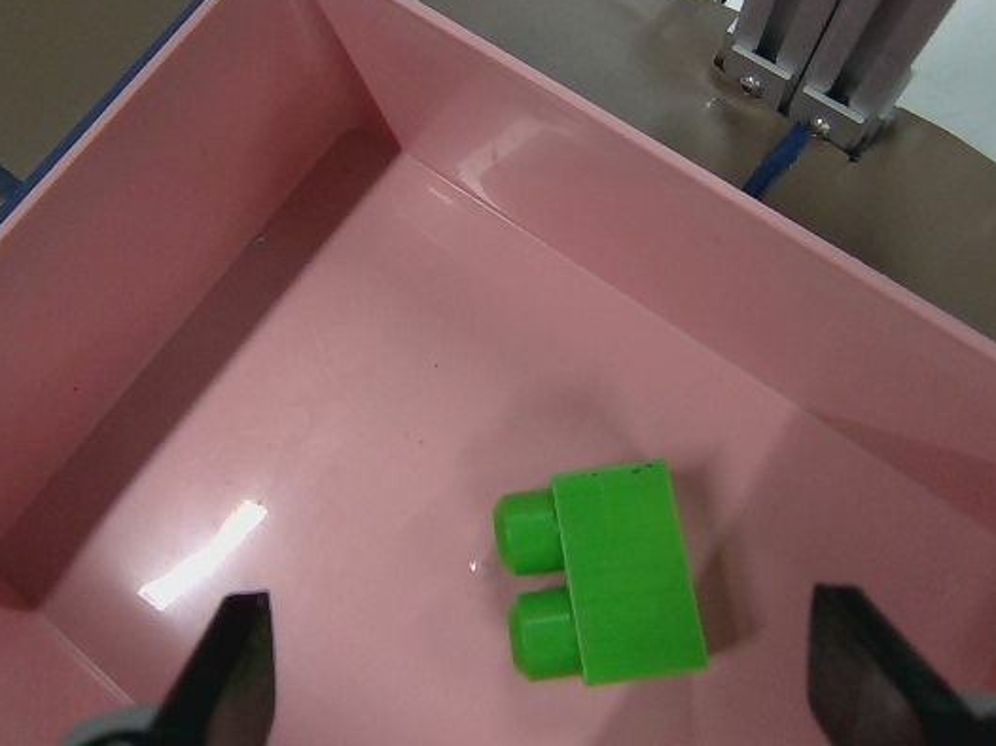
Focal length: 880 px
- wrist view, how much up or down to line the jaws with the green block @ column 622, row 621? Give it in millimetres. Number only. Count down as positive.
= 51
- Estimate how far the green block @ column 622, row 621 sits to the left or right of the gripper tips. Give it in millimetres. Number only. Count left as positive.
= -33
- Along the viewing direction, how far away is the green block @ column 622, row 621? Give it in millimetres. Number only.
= 265
